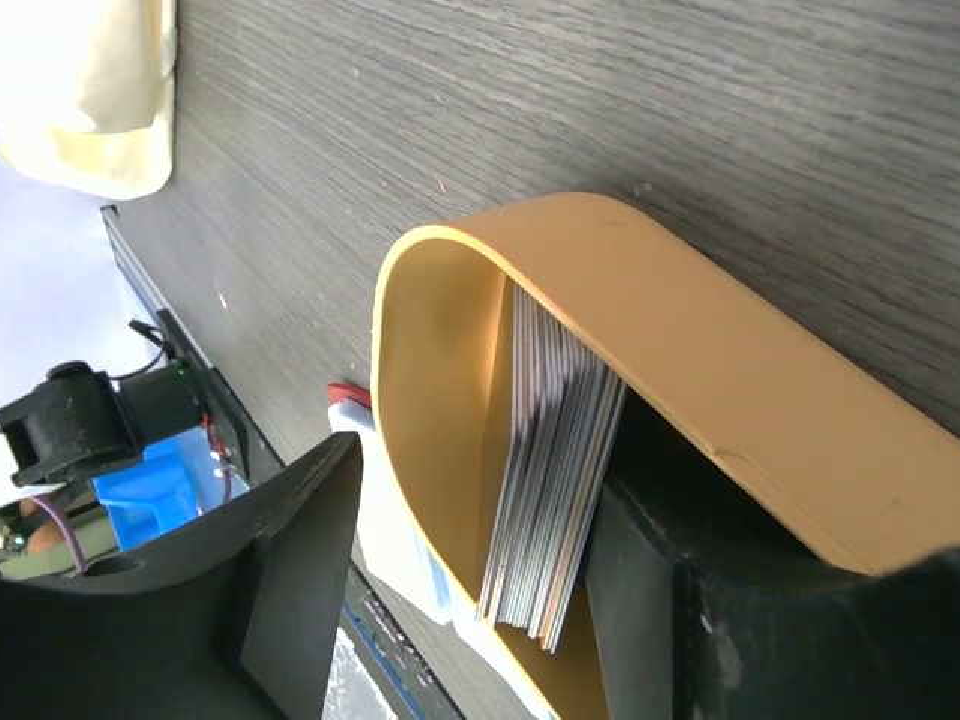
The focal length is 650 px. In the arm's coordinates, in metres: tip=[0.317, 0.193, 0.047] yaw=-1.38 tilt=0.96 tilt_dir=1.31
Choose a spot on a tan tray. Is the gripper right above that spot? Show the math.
Tan tray: pixel (879, 488)
Where the gripper would land: (581, 392)
Error right in the picture ≈ 0.078 m
Error up in the picture ≈ 0.034 m (measured in the arm's xy plane; from this camera angle, the point appears below the landing spot)
Picture right, in the arm's axes = (cos(yaw), sin(yaw)) = (cos(-1.38), sin(-1.38)) = (0.190, -0.982)
Picture up, in the arm's axes = (-sin(yaw), cos(yaw)) = (0.982, 0.190)
Move = error right * picture right + error up * picture up = 0.078 * (0.190, -0.982) + 0.034 * (0.982, 0.190) = (0.048, -0.070) m
New position = tip + move = (0.317, 0.193) + (0.048, -0.070) = (0.365, 0.123) m
Length of the move = sqrt(0.048^2 + (-0.070)^2) = 0.085 m
Lined up (within 0.02 m)? 0.085 >= 0.02, so no
